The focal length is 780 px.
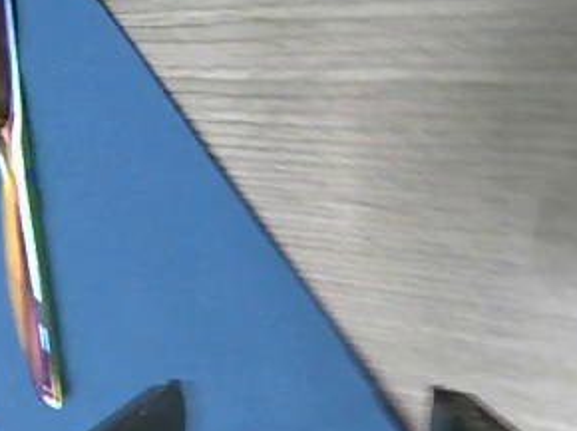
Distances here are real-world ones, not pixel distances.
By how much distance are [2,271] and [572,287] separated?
0.660 feet

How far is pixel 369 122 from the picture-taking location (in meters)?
0.18

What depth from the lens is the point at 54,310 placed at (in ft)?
0.91

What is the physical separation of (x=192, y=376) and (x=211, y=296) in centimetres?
3.5

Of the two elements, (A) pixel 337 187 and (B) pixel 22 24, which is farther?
(B) pixel 22 24

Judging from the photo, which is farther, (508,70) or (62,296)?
(62,296)

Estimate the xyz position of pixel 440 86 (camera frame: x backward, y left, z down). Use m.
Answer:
(-0.172, -0.033, -0.028)

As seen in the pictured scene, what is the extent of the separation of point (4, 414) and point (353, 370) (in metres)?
0.18

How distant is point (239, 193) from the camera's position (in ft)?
0.70

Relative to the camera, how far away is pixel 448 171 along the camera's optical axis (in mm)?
178

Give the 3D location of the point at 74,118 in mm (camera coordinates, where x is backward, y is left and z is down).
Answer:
(-236, 62, -28)

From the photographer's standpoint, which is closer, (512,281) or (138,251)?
(512,281)

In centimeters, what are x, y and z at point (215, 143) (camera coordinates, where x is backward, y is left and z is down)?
(-21.1, 1.9, -1.8)

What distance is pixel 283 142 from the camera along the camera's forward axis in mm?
200

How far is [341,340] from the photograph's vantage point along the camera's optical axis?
0.699 feet

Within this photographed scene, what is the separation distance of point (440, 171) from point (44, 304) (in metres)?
0.16

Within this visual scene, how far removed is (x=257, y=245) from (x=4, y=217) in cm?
10.0

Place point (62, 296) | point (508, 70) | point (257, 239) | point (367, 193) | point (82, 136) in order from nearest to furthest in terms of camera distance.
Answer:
point (508, 70)
point (367, 193)
point (257, 239)
point (82, 136)
point (62, 296)

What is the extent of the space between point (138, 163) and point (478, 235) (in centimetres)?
10.2

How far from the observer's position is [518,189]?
171 mm

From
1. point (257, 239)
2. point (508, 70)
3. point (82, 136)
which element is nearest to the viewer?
point (508, 70)

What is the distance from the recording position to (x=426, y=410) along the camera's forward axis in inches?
8.13

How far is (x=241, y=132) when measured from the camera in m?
0.20
